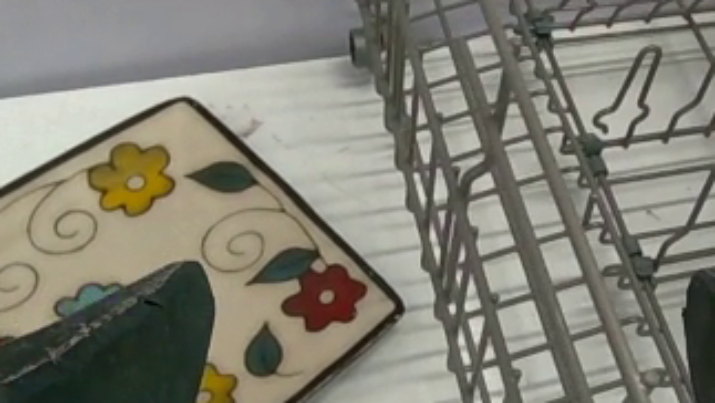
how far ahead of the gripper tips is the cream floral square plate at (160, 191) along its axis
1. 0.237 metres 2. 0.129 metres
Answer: 1.
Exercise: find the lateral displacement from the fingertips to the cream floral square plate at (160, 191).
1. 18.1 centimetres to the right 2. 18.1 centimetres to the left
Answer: 2.
